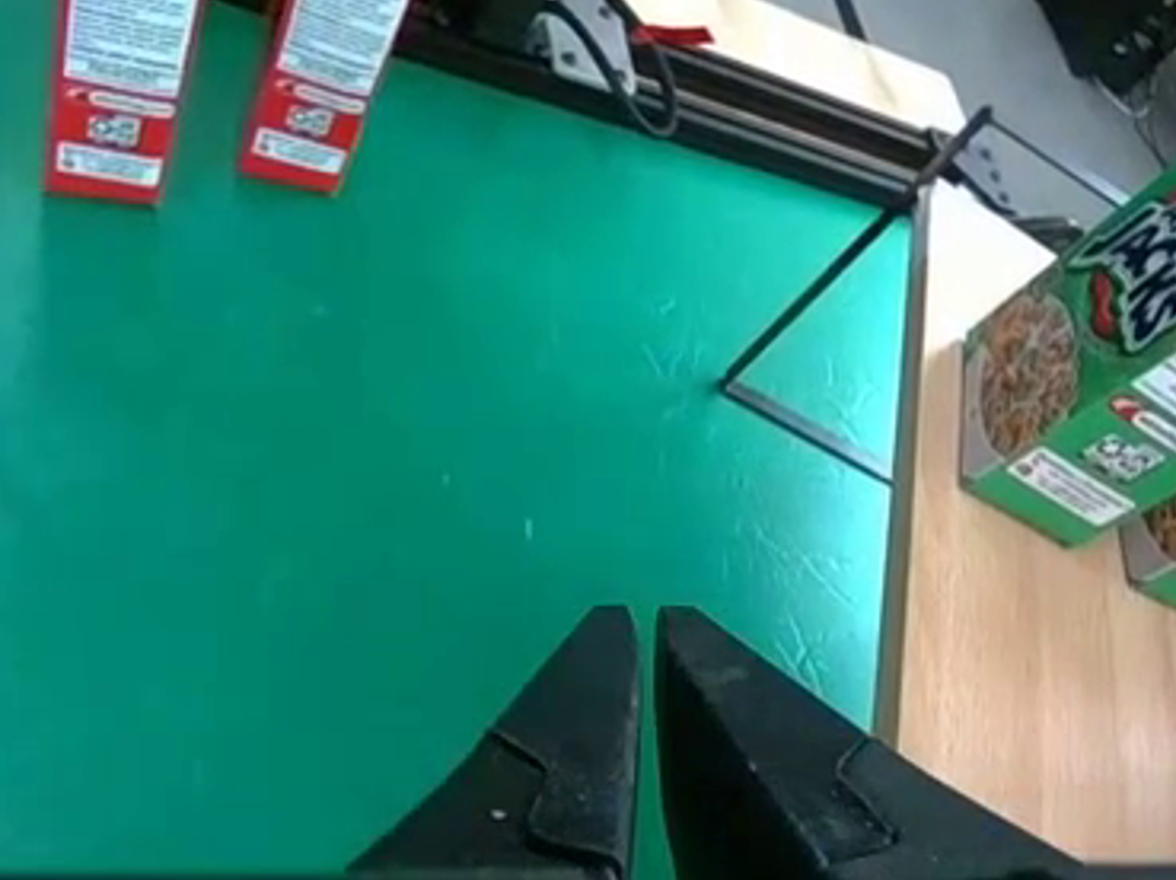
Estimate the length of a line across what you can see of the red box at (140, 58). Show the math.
Actual span ~ 4.2 cm
Opposite edges: (56, 52), (189, 62)
Span in pixels = sqrt((189 - 56)**2 + (62 - 52)**2) = 133 px
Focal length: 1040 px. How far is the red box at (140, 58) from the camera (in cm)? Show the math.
Distance from the camera = focal length * actual span / span in pixels = 1040 * 4.2 / 133 = 32.8 cm
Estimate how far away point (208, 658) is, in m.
0.34
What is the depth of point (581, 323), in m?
0.49
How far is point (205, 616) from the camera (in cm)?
34.1
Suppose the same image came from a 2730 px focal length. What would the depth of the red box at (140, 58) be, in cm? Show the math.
Distance from the camera = focal length * actual span / span in pixels = 2730 * 4.2 / 133 = 86.2 cm
